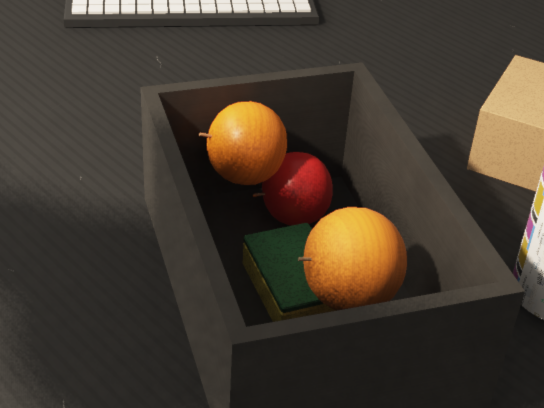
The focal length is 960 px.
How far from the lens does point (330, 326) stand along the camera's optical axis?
1.961 ft

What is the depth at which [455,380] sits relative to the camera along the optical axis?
0.67 meters

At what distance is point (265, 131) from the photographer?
0.78 meters

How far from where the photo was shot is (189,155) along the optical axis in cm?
84.6

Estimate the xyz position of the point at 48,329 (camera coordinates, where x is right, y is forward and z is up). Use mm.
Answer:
(-174, 744, -98)

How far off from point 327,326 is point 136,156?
1.275 feet

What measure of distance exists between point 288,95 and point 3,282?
0.948 feet

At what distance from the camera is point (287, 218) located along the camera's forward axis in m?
0.82

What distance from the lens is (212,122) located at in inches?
32.72

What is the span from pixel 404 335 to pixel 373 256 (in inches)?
2.90

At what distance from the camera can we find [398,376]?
651 mm

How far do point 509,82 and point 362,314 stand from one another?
0.42 meters

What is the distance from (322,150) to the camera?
2.912ft

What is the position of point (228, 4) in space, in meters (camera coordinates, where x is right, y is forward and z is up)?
(-0.052, 1.147, 0.240)

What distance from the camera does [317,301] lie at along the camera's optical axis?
0.74 meters

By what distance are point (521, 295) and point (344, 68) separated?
294mm

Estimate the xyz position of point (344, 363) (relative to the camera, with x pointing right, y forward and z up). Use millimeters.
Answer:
(47, 625, -104)
